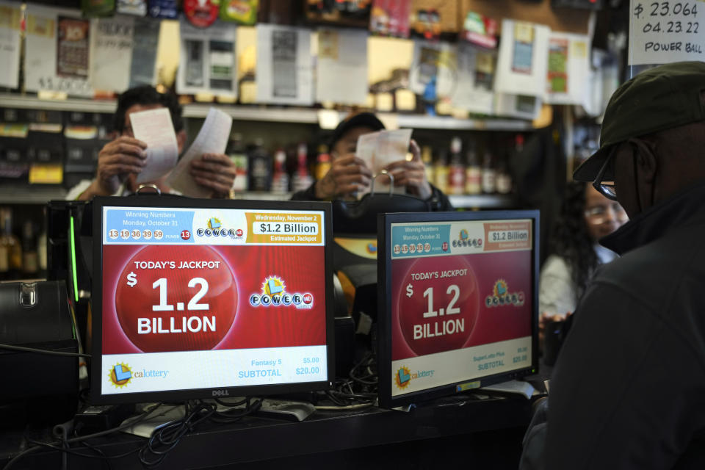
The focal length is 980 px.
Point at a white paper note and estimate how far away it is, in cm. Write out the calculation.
Pixel: (198, 148)
Endpoints: (181, 192), (224, 112)
Apparent span = √((224 − 181)² + (192 − 112)²) = 91 px
Physical span ≈ 21.7 cm
Distance from the camera = focal length × physical span ÷ apparent span = 980 × 21.7 ÷ 91 = 233.7 cm
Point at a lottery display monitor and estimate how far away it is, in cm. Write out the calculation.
Pixel: (210, 297)
Endpoints: (93, 304), (331, 293)
Apparent span = √((331 − 93)² + (304 − 293)²) = 238 px
Physical span ≈ 44.9 cm
Distance from the camera = focal length × physical span ÷ apparent span = 980 × 44.9 ÷ 238 = 184.9 cm
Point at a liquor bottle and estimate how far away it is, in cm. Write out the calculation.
Pixel: (239, 162)
Endpoints: (235, 133), (241, 192)
Apparent span = √((241 − 235)² + (192 − 133)²) = 59 px
Physical span ≈ 22.6 cm
Distance from the camera = focal length × physical span ÷ apparent span = 980 × 22.6 ÷ 59 = 375.4 cm
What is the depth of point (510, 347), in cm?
207.9
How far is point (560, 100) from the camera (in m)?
4.059
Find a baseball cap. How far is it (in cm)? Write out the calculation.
Pixel: (355, 123)
Endpoints: (330, 136), (377, 117)
Apparent span = √((377 − 330)² + (136 − 117)²) = 51 px
Physical span ≈ 15.2 cm
Distance from the camera = focal length × physical span ÷ apparent span = 980 × 15.2 ÷ 51 = 292.1 cm
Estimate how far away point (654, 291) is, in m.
1.454
